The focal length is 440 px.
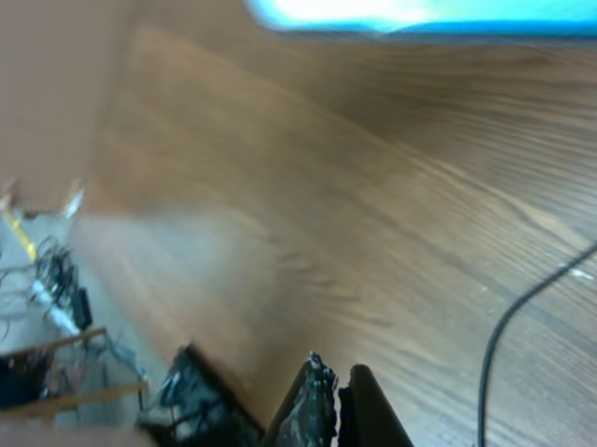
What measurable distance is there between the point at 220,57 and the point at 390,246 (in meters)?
0.380

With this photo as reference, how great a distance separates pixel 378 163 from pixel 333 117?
0.084m

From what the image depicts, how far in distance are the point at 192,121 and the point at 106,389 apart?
6.718 feet

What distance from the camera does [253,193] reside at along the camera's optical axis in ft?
1.889

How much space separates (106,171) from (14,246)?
9.827ft

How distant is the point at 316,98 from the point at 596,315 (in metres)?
0.364

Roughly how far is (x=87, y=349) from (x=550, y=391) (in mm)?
2522

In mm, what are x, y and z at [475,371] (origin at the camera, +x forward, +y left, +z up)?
(380, -159, -133)

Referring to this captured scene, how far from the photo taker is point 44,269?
9.561ft

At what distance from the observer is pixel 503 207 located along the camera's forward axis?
373 millimetres

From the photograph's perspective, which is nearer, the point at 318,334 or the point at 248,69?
the point at 318,334

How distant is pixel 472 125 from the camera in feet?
1.302

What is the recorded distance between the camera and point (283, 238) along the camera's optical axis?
538 mm

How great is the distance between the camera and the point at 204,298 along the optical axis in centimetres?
62.2

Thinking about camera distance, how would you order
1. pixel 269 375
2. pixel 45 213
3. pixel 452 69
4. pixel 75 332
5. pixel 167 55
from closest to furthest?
pixel 452 69
pixel 269 375
pixel 167 55
pixel 45 213
pixel 75 332

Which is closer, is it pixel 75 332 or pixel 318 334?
pixel 318 334

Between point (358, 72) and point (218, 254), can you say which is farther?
point (218, 254)

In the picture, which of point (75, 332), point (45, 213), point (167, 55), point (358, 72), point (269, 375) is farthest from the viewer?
point (75, 332)

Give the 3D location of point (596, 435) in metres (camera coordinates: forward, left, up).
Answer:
(0.316, -0.231, -0.165)

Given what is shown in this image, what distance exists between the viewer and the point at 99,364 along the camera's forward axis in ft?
7.831

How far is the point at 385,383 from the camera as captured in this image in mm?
436

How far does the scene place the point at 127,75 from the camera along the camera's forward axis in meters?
0.792

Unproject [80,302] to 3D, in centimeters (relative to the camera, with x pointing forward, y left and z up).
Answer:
(257.9, 119.3, -43.7)
